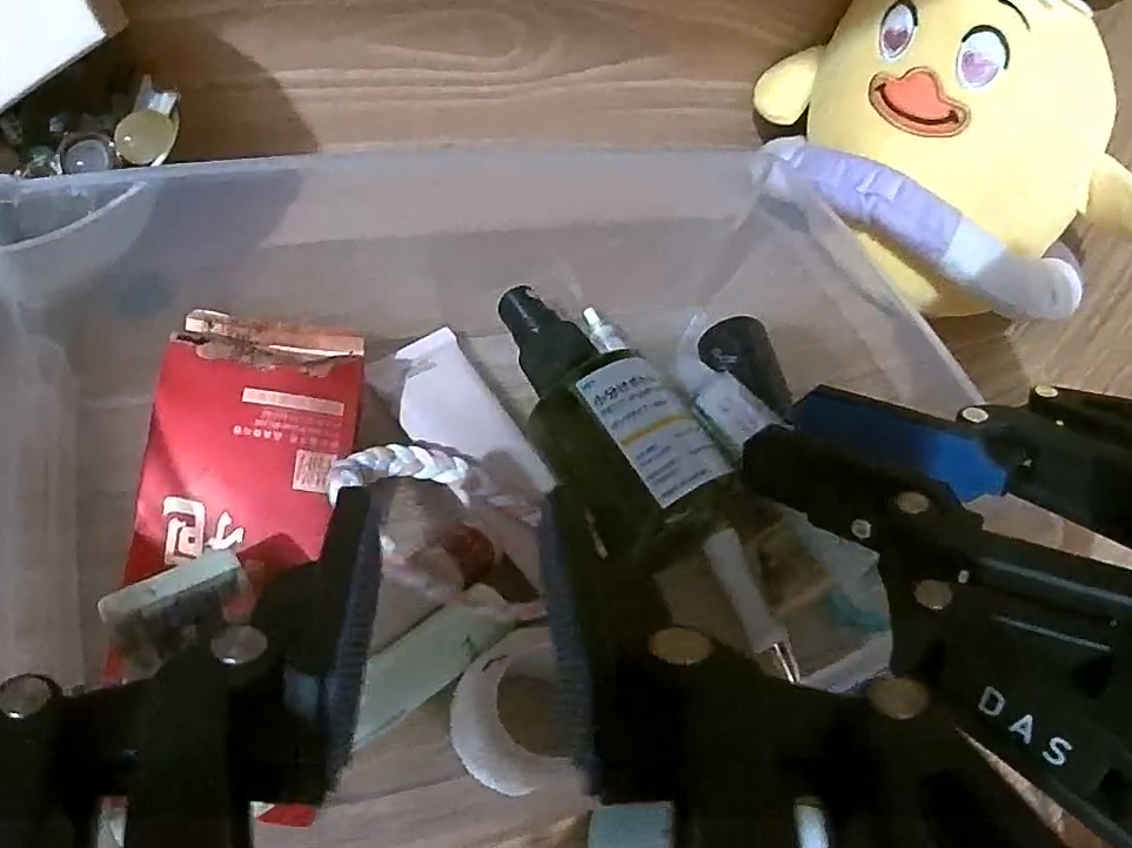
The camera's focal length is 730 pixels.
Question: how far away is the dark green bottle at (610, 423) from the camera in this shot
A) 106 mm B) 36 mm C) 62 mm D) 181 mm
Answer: D

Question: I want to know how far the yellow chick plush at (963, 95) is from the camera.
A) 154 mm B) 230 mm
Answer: B

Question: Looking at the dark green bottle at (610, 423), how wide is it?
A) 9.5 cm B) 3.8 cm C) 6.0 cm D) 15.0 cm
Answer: B

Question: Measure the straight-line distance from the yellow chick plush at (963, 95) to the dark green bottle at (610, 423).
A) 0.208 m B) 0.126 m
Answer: A

